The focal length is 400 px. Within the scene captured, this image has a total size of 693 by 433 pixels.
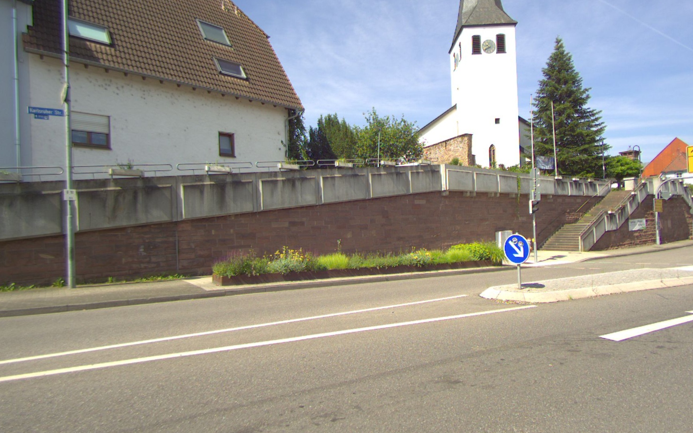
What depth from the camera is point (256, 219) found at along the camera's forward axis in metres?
13.2

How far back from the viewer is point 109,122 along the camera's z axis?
1430 cm

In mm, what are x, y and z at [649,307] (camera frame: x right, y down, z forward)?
(5319, 1537, 6840)

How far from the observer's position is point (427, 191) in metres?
19.1

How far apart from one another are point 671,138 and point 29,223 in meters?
86.5

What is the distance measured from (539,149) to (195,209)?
37.8 m

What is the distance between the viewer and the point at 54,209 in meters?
9.57

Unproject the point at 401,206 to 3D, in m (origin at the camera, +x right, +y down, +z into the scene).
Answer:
(2.51, -0.44, 17.90)

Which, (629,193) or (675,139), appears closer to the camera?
(629,193)

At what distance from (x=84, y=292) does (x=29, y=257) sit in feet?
6.59

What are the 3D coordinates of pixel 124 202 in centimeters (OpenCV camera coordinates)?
(-584, -35, 1051)

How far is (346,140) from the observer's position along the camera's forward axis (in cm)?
2367

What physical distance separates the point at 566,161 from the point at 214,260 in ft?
128

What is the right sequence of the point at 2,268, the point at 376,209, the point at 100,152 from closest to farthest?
the point at 2,268 → the point at 100,152 → the point at 376,209

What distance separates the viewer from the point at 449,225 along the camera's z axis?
66.4ft

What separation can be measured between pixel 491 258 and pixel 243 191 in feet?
34.7

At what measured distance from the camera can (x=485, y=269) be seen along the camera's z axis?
1487 centimetres

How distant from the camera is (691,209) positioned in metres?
37.7

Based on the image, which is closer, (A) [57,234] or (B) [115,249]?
(A) [57,234]

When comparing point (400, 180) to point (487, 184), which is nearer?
point (400, 180)

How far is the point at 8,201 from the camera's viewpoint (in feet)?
29.7

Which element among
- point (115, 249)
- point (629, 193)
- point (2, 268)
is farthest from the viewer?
point (629, 193)

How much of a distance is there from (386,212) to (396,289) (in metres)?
8.10
